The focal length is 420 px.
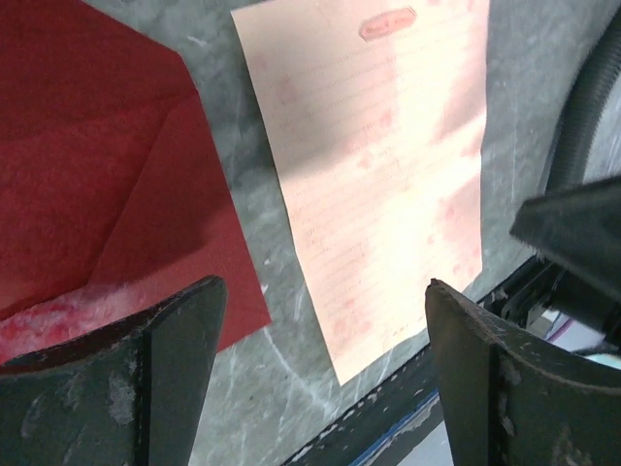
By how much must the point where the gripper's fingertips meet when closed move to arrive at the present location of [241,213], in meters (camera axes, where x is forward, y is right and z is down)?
(0.029, -0.034, -0.027)

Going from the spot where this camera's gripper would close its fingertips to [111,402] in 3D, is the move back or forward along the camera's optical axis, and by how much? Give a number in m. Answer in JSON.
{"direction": "back", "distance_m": 0.070}

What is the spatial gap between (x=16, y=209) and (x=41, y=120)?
1.10 inches

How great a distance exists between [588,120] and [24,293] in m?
0.34

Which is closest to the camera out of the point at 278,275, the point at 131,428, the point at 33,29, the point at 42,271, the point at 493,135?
the point at 131,428

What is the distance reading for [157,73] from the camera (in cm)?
13.8

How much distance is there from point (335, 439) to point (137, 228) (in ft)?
0.71

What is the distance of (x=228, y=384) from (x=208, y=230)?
0.09 meters

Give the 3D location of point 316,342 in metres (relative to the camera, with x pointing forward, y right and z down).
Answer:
(0.240, 0.004, 0.062)

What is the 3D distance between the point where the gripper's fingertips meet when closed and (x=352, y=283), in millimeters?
90

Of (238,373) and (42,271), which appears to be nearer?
(42,271)

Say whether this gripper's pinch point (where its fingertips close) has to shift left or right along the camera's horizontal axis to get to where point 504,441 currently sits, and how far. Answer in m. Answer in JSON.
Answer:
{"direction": "right", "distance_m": 0.031}

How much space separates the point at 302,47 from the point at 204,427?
0.19m

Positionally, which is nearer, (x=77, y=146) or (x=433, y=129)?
(x=77, y=146)

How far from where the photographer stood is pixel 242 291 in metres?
0.19

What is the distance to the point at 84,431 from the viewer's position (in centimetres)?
7.1

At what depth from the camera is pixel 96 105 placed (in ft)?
0.43

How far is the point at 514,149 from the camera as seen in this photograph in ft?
0.92

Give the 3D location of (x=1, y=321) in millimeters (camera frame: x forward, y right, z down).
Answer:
(141, -99, 29)

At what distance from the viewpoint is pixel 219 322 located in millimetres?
147

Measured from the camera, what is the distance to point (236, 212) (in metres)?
0.17

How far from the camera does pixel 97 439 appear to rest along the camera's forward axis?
75mm

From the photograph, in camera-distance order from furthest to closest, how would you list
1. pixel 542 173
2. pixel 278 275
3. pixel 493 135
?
1. pixel 542 173
2. pixel 493 135
3. pixel 278 275

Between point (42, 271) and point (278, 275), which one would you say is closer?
point (42, 271)

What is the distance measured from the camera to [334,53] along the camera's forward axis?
6.82 inches

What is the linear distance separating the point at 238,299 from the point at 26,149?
0.10 meters

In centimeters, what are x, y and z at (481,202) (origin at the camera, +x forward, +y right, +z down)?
(28.2, 11.9, -2.1)
